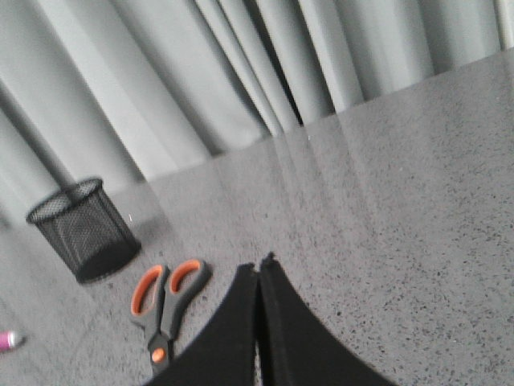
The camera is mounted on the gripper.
Operator: Required end-effector translation to the pen? A rough figure will do.
Robot: Left 254 mm, then down 222 mm, then forward 232 mm.
